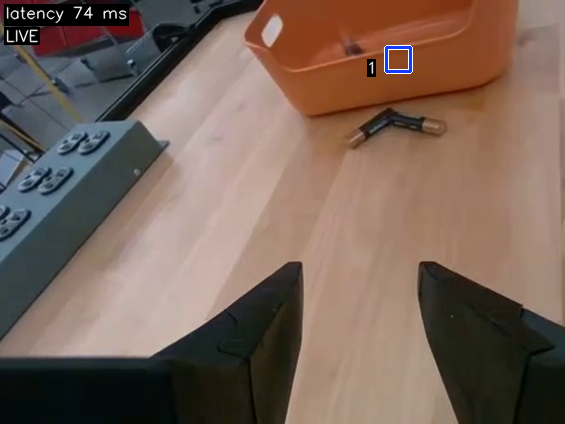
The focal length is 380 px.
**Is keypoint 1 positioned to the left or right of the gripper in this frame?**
Right.

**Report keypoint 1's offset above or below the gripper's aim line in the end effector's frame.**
Up by 7 centimeters.

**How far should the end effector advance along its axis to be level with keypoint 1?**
Approx. 19 centimeters.

